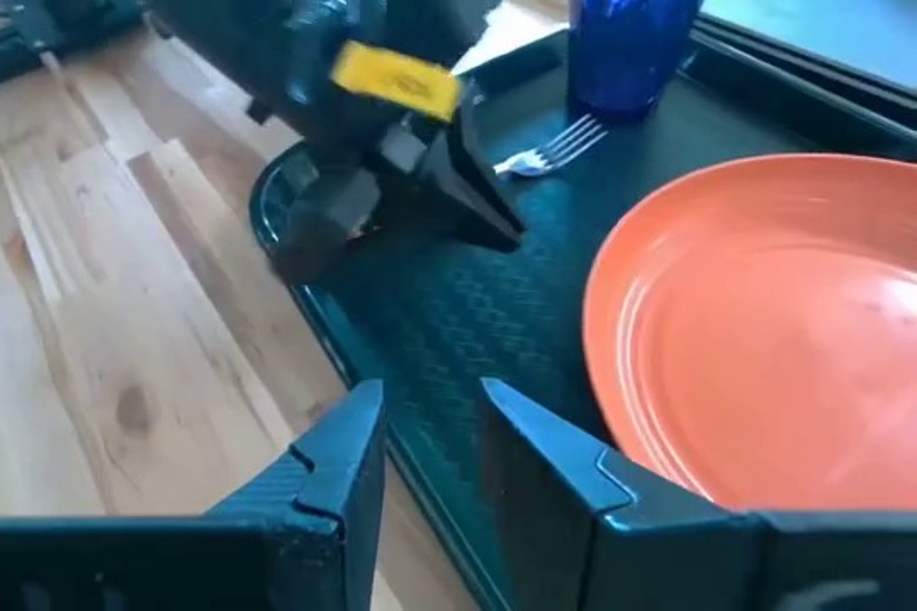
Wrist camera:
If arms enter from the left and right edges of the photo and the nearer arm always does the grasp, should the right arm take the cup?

yes

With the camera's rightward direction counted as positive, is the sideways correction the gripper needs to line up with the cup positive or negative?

positive

